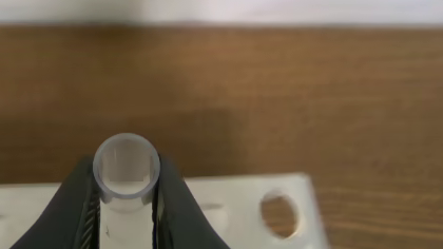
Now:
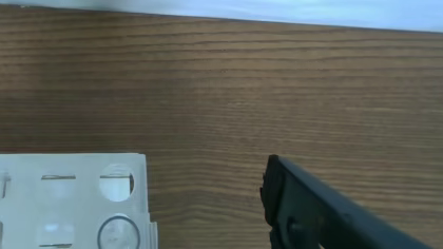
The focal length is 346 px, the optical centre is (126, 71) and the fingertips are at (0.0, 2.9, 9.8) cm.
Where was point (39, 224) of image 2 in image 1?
out of view
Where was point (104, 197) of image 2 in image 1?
[267, 232]
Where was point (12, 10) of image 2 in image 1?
[89, 29]
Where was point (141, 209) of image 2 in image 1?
out of view
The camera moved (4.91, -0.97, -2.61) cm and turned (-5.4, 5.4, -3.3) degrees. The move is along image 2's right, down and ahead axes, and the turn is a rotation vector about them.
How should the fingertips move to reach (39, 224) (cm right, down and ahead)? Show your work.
In image 1: out of view, so can't triangulate
Depth ≈ 16.6 cm
Right of the camera = (x − centre x) × depth / focal length = (39 − 126) × 16.6 / 346 = -4.2 cm
Down from the camera = (y − centre y) × depth / focal length = (224 − 71) × 16.6 / 346 = 7.3 cm
From the fingertips = (right, down, depth) − fingertips = (-4.2, 7.3, 16.6) − (0.0, 2.9, 9.8) = (-4.2, 4.4, 6.8) cm
Would closing now pinch that exact spot? no
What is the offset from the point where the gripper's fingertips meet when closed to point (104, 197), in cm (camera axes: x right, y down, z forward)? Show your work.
In image 1: (267, 232)
Lens distortion: small
With the camera's turn undone = (267, 232) rotated by (5.4, -5.4, 3.3) degrees = (218, 196)
Shift in x = 218 − 104 = 114 px
Pixels from centre = 218 − 126 = 92 px
Depth = (focal length × move right − pixels from centre × move ahead) / shift = (346 × 4.91 − 92 × (-2.61)) / 114 = (1698.86 − (-240.12)) / 114 = 1938.98 / 114 = 17.0 cm
Right of the camera = (x − centre x) × depth / focal length = (104 − 126) × 17.0 / 346 = -1.1 cm
Down from the camera = (y − centre y) × depth / focal length = (197 − 71) × 17.0 / 346 = 6.2 cm
From the fingertips = (right, down, depth) − fingertips = (-1.1, 6.2, 17.0) − (0.0, 2.9, 9.8) = (-1.1, 3.3, 7.2) cm
Would closing now pinch that exact spot? no
